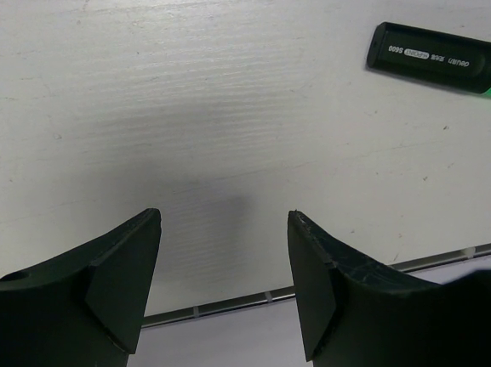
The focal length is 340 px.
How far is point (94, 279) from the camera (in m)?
0.082
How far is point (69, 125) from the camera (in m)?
0.175
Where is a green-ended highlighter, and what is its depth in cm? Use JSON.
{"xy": [446, 59], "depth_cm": 17.9}
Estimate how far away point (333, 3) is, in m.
0.172
